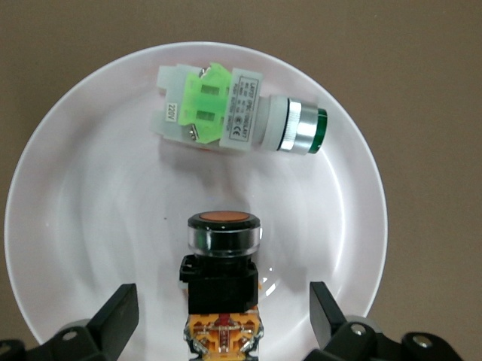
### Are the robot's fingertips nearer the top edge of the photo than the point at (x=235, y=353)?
Yes.

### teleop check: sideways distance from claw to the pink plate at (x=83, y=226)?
7.3 centimetres left.

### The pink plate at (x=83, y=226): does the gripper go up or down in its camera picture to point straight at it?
Up.

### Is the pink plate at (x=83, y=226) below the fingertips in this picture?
No.

